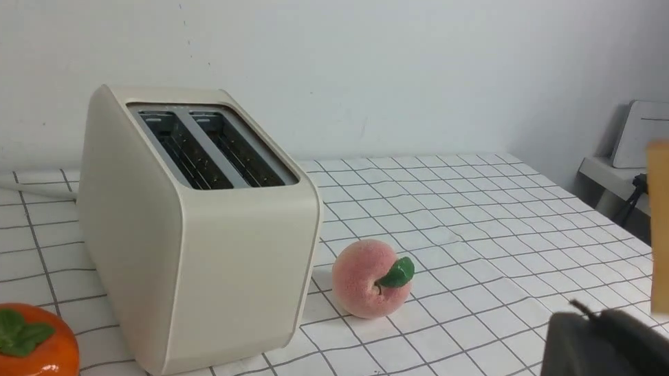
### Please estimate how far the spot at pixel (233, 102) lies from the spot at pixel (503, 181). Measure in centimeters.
Somewhere around 58.9 cm.

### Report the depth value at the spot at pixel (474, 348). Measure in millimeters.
Maybe 610 mm.

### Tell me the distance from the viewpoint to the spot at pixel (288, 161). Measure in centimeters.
48.9 cm, roughly.

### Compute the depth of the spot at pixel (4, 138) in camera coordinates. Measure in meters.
Somewhere near 0.689 m.

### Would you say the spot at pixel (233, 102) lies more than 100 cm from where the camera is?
No.

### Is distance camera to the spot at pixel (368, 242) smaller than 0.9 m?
Yes.

